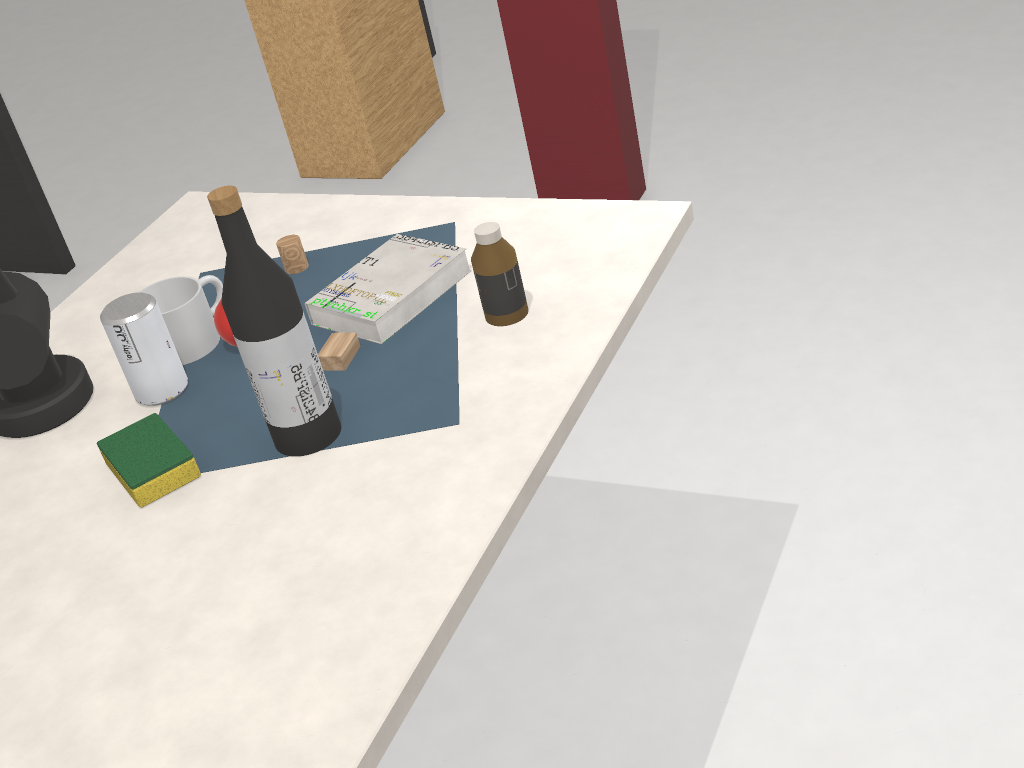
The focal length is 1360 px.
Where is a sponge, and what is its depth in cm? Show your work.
Pixel: (148, 459)
Edge pixels: (116, 476), (181, 441)
Size in the image = √((181 - 116)² + (476 - 441)²) = 74 px
True size ≈ 7.7 cm
Depth = focal length · true size / size in the image = 1360 · 7.7 / 74 = 141.5 cm
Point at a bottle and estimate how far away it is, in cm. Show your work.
Pixel: (498, 277)
Edge pixels: (485, 223), (508, 324)
Size in the image = √((508 - 485)² + (324 - 223)²) = 104 px
True size ≈ 12.3 cm
Depth = focal length · true size / size in the image = 1360 · 12.3 / 104 = 160.8 cm
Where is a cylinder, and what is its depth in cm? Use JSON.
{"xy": [292, 254], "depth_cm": 179.8}
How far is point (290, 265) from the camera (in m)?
1.81
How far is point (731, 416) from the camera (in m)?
2.78
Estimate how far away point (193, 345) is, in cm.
166.8
